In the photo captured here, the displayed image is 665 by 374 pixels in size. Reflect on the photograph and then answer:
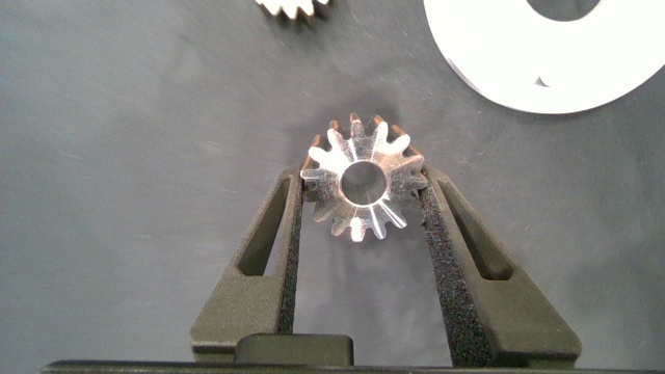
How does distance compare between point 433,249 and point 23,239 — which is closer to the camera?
point 433,249

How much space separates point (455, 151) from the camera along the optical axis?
186 mm

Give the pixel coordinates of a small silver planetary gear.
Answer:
(362, 187)

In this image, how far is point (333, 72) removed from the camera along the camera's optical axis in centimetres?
17.7

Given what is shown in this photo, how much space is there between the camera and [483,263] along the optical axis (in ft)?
0.289

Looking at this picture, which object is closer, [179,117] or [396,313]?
[179,117]

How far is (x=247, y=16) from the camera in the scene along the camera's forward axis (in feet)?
0.562

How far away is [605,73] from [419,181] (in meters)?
0.142

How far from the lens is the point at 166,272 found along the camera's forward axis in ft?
0.649

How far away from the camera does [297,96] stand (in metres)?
0.179

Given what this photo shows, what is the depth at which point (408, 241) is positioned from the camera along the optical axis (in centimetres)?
19.6

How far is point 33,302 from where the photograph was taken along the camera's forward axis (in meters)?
0.201

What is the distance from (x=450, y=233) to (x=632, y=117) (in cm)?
16.9

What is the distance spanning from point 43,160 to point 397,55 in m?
0.202

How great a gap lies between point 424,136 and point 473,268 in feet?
0.381

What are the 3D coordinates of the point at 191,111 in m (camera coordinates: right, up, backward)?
(-0.075, 0.040, -0.180)

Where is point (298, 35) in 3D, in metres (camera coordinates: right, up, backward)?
(-0.017, 0.078, -0.174)

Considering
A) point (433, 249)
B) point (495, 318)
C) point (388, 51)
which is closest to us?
point (495, 318)
